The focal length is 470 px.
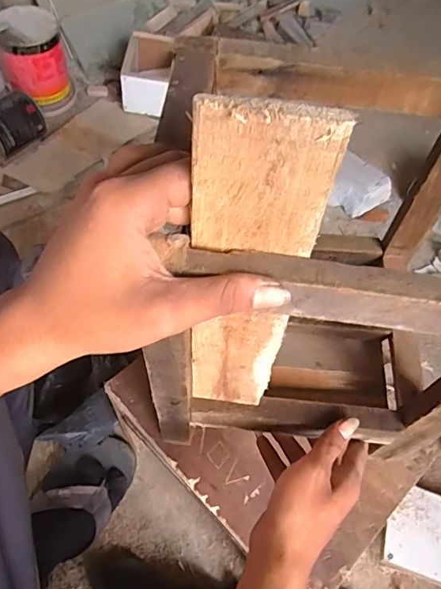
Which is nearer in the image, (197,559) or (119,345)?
(119,345)

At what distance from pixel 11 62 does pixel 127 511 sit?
0.997 m

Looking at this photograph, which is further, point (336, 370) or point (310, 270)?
point (336, 370)

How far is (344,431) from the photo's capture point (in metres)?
0.406

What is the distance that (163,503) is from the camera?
69.7 centimetres

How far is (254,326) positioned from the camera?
31.3cm

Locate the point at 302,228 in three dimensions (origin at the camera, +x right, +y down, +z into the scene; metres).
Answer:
(0.040, -0.032, 0.233)

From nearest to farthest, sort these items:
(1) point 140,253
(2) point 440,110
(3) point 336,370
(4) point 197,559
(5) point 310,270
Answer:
(1) point 140,253
(5) point 310,270
(2) point 440,110
(3) point 336,370
(4) point 197,559

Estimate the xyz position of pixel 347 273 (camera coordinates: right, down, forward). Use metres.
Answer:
(0.065, -0.011, 0.245)

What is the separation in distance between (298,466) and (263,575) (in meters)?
0.082

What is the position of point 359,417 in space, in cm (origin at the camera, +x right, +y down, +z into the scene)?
(12.5, 11.0, 42.1)

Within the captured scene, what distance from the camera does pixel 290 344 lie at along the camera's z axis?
486 mm

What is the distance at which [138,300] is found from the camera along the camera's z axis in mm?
217

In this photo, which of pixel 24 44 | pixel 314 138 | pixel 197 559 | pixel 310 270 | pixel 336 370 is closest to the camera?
pixel 314 138

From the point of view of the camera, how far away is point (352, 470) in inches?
15.73

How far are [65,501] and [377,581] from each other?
1.466 feet

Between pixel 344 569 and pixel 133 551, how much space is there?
0.345 metres

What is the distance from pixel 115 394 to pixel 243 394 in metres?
0.207

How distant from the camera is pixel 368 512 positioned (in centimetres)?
48.9

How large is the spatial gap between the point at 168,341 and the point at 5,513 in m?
0.185

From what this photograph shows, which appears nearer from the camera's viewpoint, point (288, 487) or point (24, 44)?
point (288, 487)

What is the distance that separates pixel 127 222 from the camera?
8.31 inches

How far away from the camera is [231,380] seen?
1.265 feet
